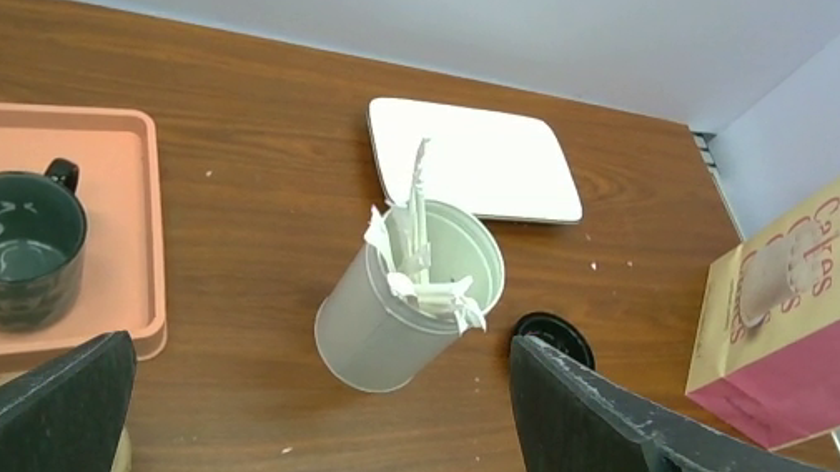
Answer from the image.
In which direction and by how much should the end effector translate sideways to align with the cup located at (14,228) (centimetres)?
Best guess: 23.8 centimetres to the left.
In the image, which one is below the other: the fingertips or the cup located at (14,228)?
The fingertips appear below the cup located at (14,228) in the image.
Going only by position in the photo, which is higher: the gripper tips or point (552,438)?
The gripper tips are higher in the photo.
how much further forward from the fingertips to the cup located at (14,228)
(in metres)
Around 0.241 metres forward.
